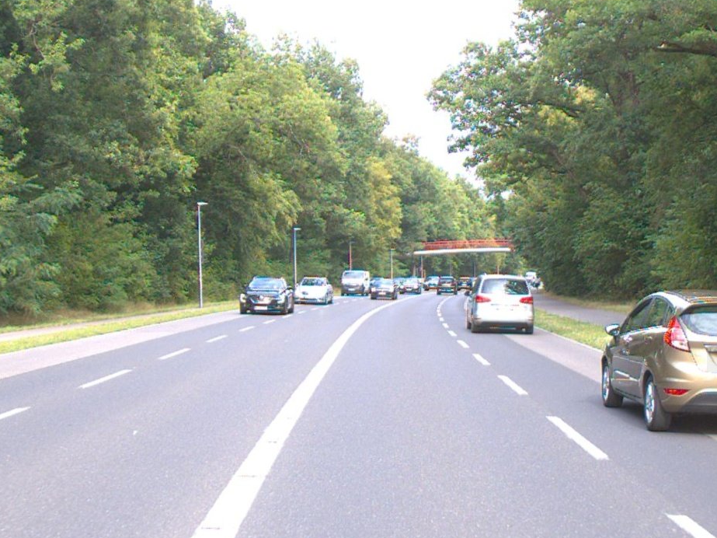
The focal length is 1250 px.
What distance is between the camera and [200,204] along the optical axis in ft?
255

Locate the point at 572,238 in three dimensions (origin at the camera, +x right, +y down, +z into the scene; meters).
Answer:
(12.91, -1.78, 75.38)

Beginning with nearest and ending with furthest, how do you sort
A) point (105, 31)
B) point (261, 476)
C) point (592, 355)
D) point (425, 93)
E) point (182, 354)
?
1. point (261, 476)
2. point (182, 354)
3. point (592, 355)
4. point (105, 31)
5. point (425, 93)

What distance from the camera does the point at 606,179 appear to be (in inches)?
2859

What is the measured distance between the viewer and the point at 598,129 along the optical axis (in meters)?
65.8

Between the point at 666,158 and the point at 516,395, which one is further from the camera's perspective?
the point at 666,158

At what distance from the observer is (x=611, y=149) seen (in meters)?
64.7

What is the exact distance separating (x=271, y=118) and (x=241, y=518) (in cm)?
6331

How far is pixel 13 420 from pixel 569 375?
1025 centimetres

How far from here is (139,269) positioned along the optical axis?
6084cm

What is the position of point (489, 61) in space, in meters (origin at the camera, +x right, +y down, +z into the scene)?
(7.67, -11.63, 73.36)

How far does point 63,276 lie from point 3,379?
3051cm

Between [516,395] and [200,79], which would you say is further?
[200,79]

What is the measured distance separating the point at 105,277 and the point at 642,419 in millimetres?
42599

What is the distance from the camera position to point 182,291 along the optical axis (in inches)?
2807

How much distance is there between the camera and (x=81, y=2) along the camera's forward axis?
1732 inches

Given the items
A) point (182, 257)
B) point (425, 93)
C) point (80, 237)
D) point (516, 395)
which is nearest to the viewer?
point (516, 395)

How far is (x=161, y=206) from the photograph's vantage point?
68348 millimetres

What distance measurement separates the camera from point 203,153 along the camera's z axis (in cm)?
7503

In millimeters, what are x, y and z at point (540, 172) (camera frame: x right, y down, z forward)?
(11487, -5834, 78831)

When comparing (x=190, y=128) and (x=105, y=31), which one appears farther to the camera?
(x=190, y=128)

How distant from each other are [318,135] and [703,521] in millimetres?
64550

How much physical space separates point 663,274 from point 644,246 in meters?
11.0
